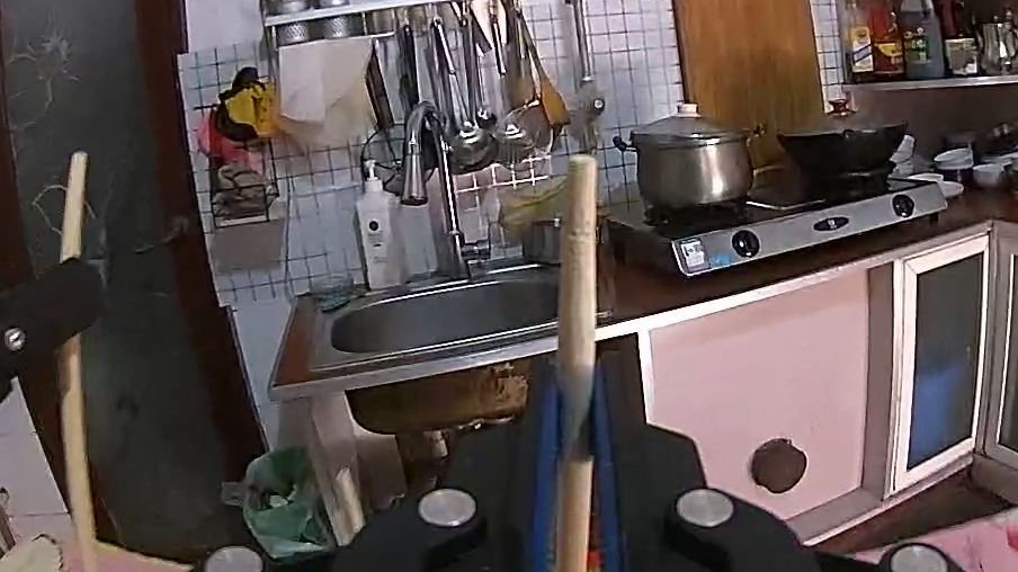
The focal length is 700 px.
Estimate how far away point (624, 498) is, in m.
0.08
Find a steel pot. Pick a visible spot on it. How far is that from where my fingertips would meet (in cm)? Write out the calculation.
Where the fingertips would meet: at (576, 383), depth ≈ 12.9 cm
Steel pot: at (695, 161), depth ≈ 136.1 cm
Ahead = object depth - fingertip depth = 136.1 - 12.9 = 123.2 cm
Right of the fingertips ≈ 24.6 cm
Down from the fingertips ≈ -9.7 cm
Straight-line distance = sqrt(ahead^2 + right^2 + down^2) = sqrt(123.2^2 + 24.6^2 + (-9.7)^2) = 126.0 cm
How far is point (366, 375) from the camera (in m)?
1.01
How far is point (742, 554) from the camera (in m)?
0.07
